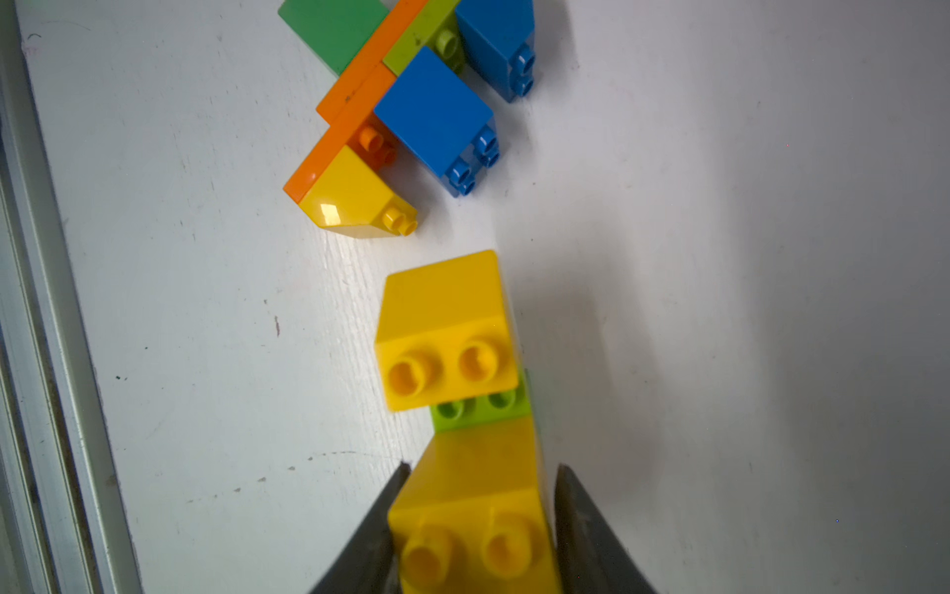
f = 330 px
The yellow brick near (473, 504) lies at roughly 6.8 centimetres from the camera.
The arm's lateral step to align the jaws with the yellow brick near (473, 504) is 0.1 centimetres to the left.
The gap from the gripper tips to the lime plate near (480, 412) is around 2.0 centimetres.
